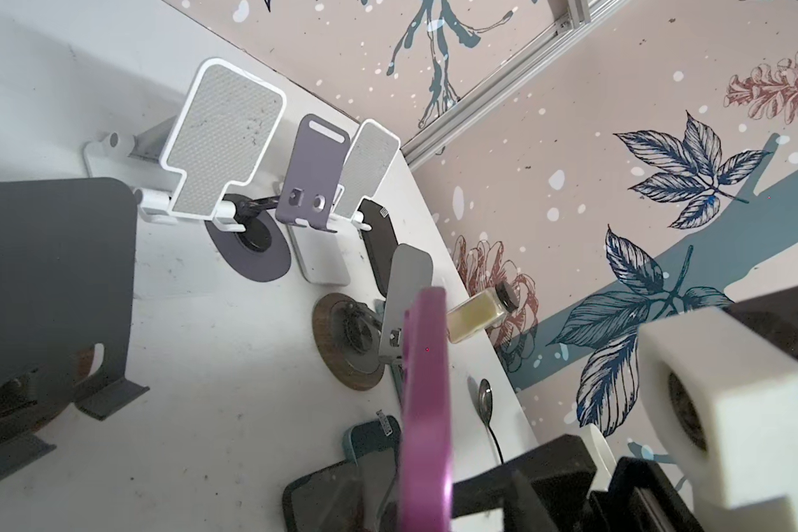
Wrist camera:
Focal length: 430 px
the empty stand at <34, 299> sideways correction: 0.150 metres to the left
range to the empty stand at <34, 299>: 0.162 metres
